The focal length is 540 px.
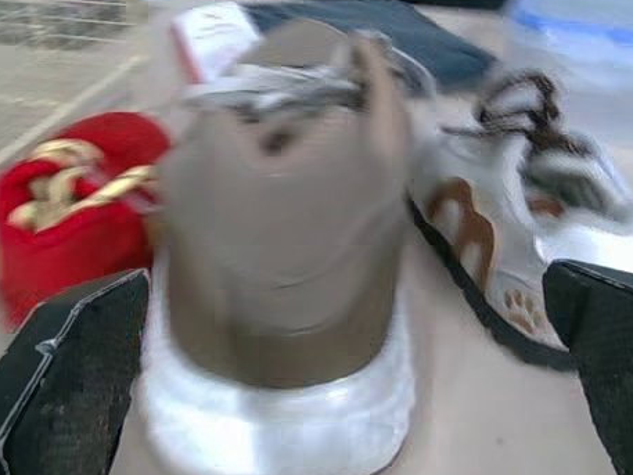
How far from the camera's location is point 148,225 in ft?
0.664

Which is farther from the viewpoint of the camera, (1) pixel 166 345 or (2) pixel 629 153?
(2) pixel 629 153

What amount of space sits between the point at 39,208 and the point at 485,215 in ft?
0.546

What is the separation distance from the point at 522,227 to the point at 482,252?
1.9 cm

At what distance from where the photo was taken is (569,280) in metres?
0.094

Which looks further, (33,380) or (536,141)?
(536,141)

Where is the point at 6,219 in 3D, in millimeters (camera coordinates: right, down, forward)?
(-110, -6, 188)

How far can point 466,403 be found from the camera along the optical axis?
0.202 m

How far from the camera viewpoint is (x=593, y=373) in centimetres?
8.9

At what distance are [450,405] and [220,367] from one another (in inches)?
3.54

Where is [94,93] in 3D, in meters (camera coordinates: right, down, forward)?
(-0.135, -0.087, 0.325)

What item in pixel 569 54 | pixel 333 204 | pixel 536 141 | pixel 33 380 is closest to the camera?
pixel 33 380

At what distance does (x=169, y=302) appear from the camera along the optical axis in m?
0.169

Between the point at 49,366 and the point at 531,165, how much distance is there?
19.8cm

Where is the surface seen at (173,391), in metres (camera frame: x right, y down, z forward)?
(-0.044, 0.047, 0.167)

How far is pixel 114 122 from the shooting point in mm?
256

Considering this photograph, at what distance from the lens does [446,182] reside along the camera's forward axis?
0.765ft

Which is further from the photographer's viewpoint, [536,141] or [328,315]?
[536,141]

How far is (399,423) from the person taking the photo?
17.8 centimetres

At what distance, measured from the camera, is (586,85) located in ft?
1.117

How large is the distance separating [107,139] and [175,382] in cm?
13.2

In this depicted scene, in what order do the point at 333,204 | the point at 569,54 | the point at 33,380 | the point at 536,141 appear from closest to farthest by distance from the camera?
the point at 33,380 → the point at 333,204 → the point at 536,141 → the point at 569,54

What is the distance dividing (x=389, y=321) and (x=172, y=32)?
1.312ft
